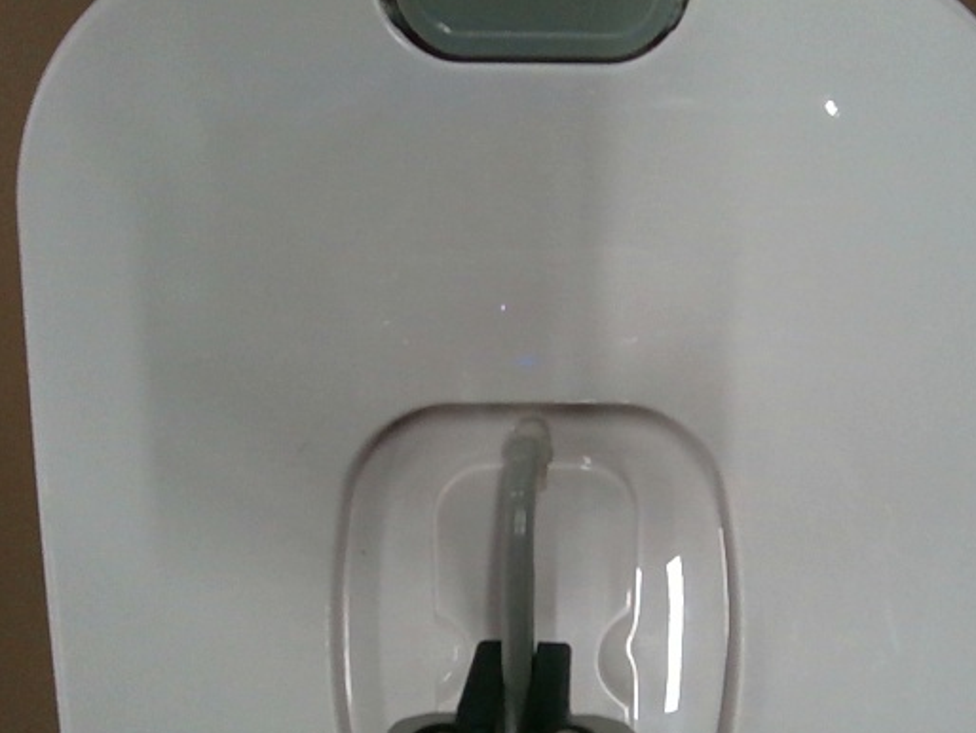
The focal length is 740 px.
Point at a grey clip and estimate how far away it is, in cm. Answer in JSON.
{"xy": [536, 12], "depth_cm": 15.2}
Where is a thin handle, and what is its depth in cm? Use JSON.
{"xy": [519, 540], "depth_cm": 16.6}
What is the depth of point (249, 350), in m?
0.167
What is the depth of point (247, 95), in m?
0.158
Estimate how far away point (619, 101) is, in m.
0.157
